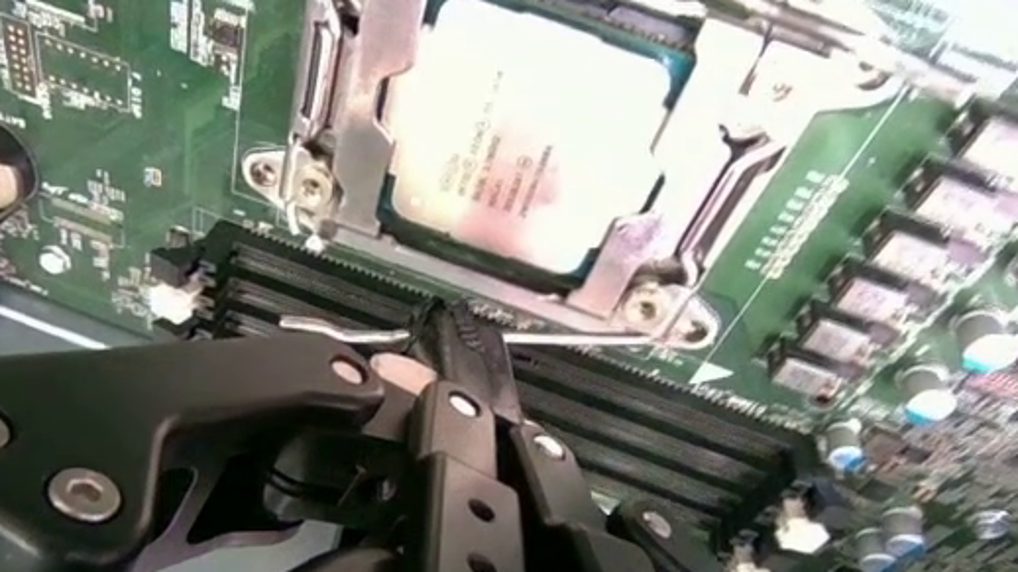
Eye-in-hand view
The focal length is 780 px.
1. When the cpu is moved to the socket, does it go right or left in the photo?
left
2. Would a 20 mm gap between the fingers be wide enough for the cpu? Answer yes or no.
no
